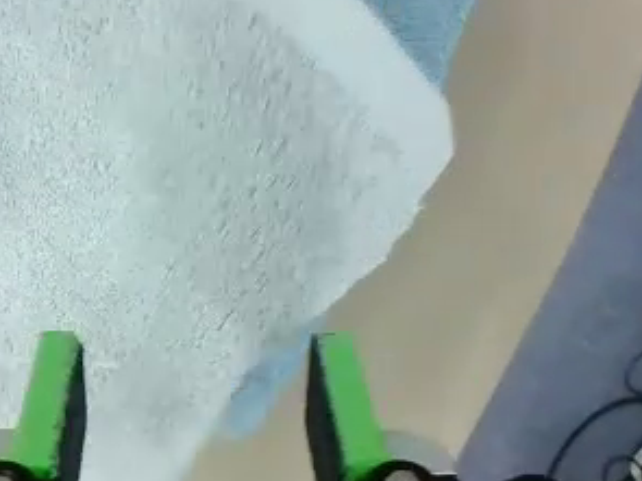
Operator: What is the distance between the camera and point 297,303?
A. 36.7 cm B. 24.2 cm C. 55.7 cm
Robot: B
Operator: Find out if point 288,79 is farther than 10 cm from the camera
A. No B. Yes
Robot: B
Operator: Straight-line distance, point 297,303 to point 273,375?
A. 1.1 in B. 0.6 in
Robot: A
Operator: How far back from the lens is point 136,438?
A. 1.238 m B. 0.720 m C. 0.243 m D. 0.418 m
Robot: C
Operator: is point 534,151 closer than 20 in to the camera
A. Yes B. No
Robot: A
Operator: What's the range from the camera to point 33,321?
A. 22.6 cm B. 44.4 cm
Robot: A
